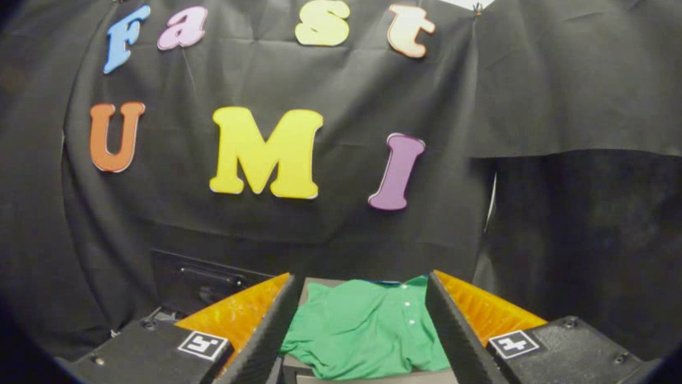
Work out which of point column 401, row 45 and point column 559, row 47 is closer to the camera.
Point column 559, row 47
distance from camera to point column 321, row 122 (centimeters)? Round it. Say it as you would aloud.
Eighty-two centimetres
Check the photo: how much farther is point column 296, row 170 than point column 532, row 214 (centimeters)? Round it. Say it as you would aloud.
Twenty-two centimetres
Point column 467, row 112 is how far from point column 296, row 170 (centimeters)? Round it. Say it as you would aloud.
Sixty-five centimetres
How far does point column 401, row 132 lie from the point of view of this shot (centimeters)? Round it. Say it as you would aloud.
Eighty-seven centimetres
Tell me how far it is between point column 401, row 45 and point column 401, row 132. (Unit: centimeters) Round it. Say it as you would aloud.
Thirty-nine centimetres
